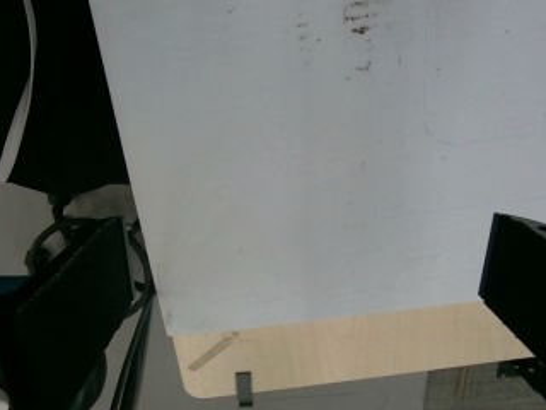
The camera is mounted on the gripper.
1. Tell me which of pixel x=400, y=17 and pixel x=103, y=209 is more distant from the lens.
pixel x=103, y=209
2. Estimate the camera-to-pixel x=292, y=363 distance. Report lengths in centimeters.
about 49.0 centimetres
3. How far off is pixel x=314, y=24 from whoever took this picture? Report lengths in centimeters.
about 33.4 centimetres
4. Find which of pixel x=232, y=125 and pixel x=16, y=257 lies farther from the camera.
pixel x=16, y=257
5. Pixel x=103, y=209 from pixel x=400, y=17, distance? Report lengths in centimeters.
about 97.0 centimetres
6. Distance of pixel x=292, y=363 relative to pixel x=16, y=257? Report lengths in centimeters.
about 101.9 centimetres
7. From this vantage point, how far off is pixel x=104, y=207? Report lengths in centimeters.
about 106.9 centimetres
